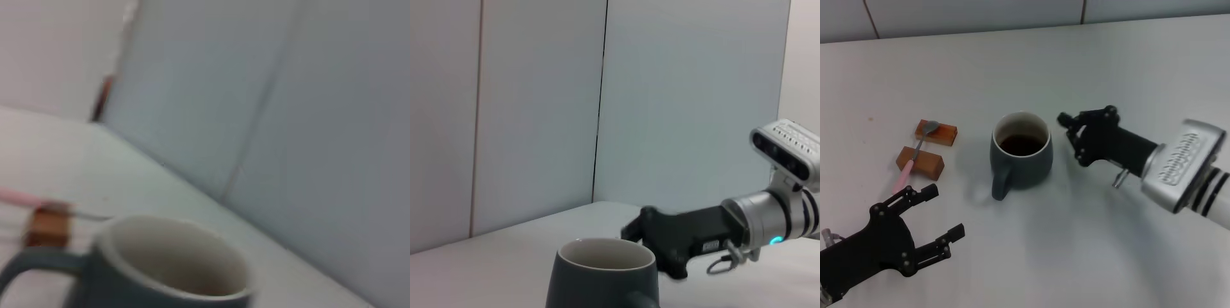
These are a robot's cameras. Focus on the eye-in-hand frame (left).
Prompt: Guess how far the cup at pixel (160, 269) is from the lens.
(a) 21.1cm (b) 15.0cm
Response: (a)

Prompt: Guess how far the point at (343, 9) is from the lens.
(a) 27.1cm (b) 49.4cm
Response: (b)

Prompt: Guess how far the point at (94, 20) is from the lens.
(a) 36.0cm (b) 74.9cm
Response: (b)

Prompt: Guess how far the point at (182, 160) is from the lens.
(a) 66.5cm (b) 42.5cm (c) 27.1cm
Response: (a)

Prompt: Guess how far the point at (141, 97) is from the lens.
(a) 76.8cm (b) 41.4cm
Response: (a)

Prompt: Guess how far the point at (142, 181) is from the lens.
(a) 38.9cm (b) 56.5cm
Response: (b)

